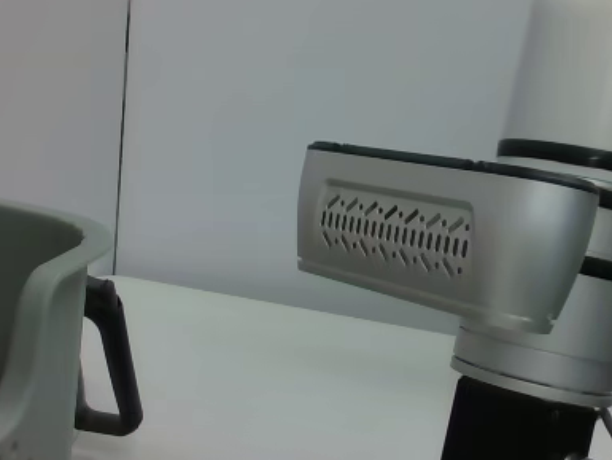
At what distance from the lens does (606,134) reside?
350 mm

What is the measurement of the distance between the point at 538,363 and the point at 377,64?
0.57 meters

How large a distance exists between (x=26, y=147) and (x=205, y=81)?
202 mm

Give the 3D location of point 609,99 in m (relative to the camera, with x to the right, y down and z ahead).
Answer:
(0.108, -0.046, 0.351)

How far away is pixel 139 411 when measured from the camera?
573mm

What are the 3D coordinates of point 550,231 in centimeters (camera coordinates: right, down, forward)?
(8.0, 0.1, 31.9)

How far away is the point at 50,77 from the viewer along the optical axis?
0.78 meters

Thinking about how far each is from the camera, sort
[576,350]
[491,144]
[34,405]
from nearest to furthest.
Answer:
1. [34,405]
2. [576,350]
3. [491,144]

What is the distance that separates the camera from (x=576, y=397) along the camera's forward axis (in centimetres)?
34.6

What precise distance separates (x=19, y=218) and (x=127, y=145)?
0.58 m

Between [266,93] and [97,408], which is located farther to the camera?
[266,93]

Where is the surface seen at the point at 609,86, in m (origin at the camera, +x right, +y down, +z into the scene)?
(0.108, -0.051, 0.351)

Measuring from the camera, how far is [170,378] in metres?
0.70

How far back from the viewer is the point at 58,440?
32.1cm

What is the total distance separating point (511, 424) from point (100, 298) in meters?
0.27

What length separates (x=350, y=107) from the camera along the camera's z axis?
0.89 meters

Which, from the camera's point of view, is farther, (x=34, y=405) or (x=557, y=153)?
(x=557, y=153)

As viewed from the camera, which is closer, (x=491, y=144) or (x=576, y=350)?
(x=576, y=350)

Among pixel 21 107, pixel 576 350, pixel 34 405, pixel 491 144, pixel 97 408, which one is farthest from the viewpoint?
pixel 491 144

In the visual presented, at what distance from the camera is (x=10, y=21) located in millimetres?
716

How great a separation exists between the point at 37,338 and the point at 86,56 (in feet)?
1.98

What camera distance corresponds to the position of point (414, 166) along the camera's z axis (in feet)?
1.12

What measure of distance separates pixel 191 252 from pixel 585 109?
629 millimetres
